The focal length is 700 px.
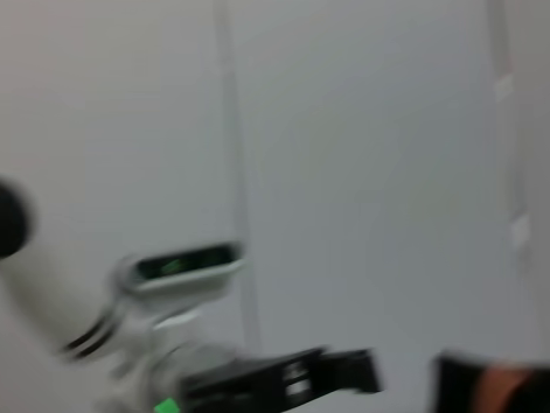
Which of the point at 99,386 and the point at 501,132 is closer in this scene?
the point at 99,386

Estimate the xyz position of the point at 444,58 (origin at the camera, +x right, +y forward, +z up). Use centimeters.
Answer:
(24.0, 98.6, 21.0)

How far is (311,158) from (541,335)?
0.411 metres

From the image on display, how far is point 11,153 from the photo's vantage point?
85.8 centimetres

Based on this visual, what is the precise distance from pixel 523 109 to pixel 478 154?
8.8 centimetres

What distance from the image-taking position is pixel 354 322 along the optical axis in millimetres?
945

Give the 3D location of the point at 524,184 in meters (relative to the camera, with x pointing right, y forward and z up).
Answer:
(0.353, 0.982, 0.030)

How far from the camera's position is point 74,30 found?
87.7cm

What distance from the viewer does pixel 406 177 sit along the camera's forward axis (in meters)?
0.968

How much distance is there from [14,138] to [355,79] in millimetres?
437

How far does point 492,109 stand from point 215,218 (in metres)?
0.430

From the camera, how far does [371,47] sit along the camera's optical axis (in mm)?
962

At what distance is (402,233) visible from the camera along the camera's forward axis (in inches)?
37.94

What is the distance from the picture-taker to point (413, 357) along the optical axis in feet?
3.152

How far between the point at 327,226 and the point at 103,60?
354 millimetres

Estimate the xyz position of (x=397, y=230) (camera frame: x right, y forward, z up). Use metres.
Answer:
(0.168, 0.962, -0.033)

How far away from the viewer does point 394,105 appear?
0.968 meters

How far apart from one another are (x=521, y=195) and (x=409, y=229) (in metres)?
0.174

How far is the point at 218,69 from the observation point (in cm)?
91.5
